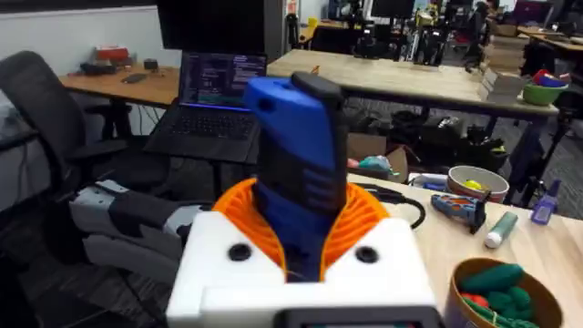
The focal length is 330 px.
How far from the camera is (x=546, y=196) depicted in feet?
2.506

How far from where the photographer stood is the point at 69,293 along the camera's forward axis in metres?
1.459

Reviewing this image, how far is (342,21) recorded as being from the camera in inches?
157.09

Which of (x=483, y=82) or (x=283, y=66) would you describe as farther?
(x=283, y=66)

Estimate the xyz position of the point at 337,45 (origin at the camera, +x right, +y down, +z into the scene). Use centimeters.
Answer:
(46.5, -126.3, 369.5)

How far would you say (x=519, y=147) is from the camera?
7.200 feet

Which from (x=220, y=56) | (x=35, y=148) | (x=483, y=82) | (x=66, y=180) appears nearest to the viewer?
(x=220, y=56)

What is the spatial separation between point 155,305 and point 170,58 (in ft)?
6.548

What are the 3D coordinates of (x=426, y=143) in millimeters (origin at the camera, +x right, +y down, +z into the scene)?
(950, -112, 2414)

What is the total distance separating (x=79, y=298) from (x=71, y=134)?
753 millimetres

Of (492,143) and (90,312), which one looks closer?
(90,312)

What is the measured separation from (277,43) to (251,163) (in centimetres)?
230.4

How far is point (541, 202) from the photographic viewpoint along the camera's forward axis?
2.530 feet

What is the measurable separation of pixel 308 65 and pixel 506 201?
162.5cm

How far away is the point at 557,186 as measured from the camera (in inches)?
29.59

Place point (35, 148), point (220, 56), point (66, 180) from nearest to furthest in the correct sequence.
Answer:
point (220, 56)
point (66, 180)
point (35, 148)

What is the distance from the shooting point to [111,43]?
7.205 ft

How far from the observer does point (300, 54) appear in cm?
280.6

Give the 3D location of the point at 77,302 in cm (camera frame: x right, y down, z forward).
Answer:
(-91.6, 60.8, 140.2)

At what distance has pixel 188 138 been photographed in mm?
1057

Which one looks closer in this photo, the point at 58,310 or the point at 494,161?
the point at 58,310

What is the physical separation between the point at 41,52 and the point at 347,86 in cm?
172.7

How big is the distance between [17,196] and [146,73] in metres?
0.984
